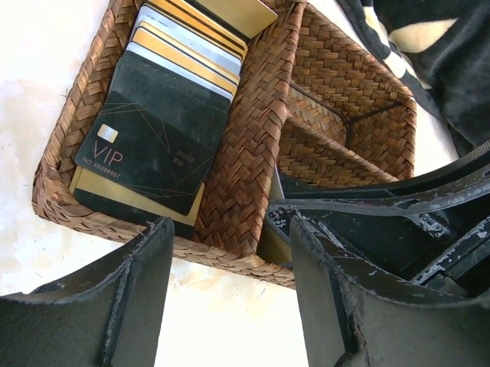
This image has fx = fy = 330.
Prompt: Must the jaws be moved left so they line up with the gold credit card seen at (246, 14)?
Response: nope

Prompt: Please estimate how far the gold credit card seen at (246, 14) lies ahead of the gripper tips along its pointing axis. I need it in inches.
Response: about 6.9 inches

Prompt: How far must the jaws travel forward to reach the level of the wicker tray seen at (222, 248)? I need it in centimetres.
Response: about 1.4 centimetres

